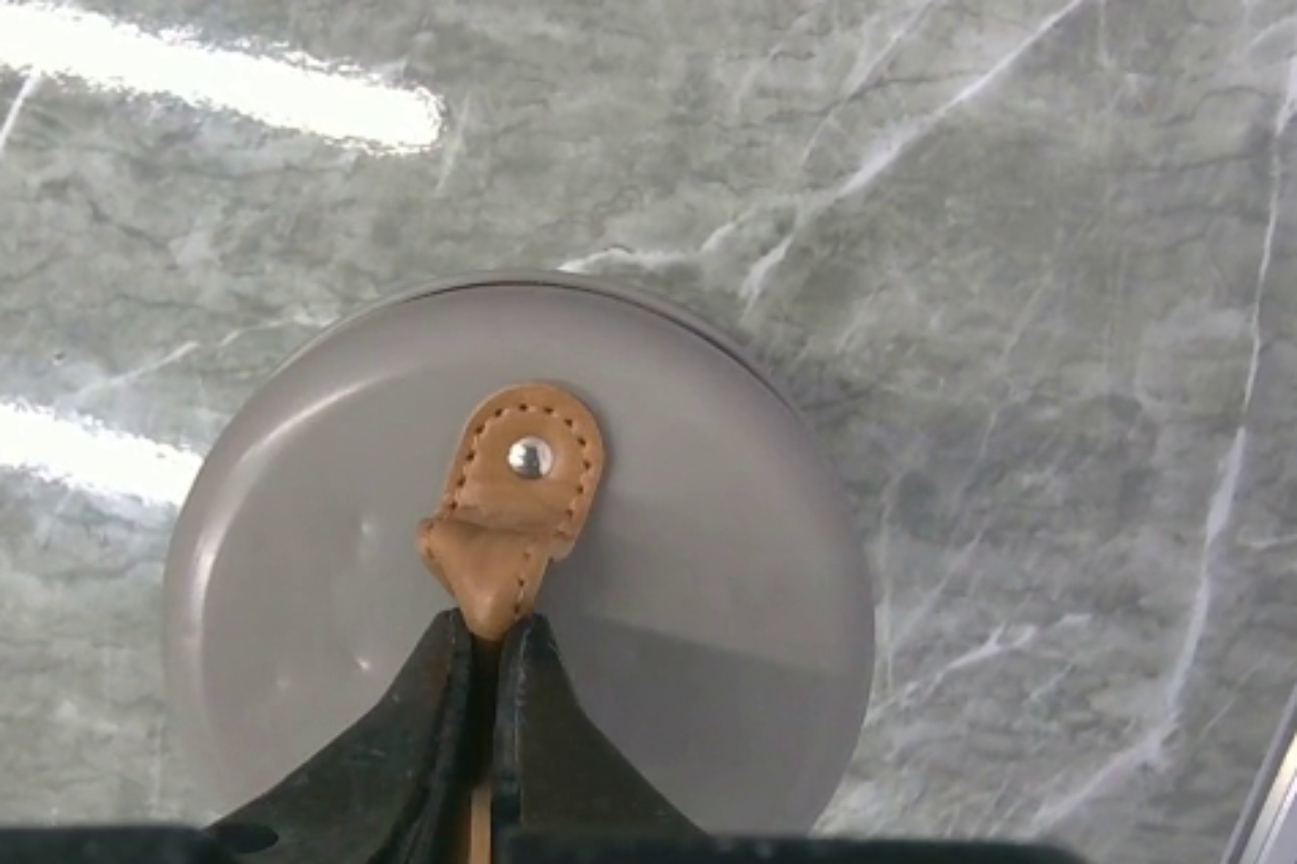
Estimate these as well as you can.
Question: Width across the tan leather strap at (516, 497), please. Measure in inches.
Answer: 0.7 in

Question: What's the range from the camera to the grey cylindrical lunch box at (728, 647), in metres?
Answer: 0.149 m

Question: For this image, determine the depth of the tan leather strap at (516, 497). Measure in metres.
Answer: 0.141 m

